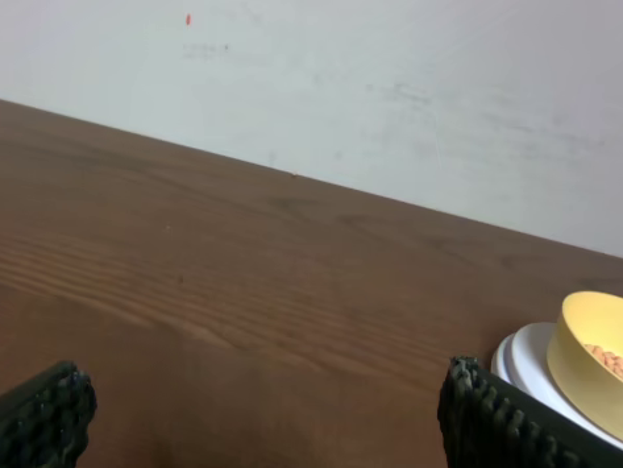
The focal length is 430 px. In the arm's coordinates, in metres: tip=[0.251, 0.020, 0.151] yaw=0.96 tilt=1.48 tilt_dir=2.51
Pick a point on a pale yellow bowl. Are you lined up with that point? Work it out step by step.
Pale yellow bowl: pixel (607, 322)
Where the gripper would land if lowered vertically: below the picture
Gap right in the picture ≈ 0.292 m
Gap up in the picture ≈ 0.188 m
Picture right, in the arm's axes = (cos(yaw), sin(yaw)) = (cos(0.96), sin(0.96)) = (0.574, 0.819)
Picture up, in the arm's axes = (-sin(yaw), cos(yaw)) = (-0.819, 0.574)
Move = gap right × picture right + gap up × picture up = 0.292 × (0.574, 0.819) + 0.188 × (-0.819, 0.574) = (0.014, 0.347) m
Goal = tip + move = (0.251, 0.020) + (0.014, 0.347) = (0.265, 0.367) m
Distance to move = √(0.014² + 0.347²) = 0.347 m
Lined up (within 0.02 m)? 0.347 ≥ 0.02, so no
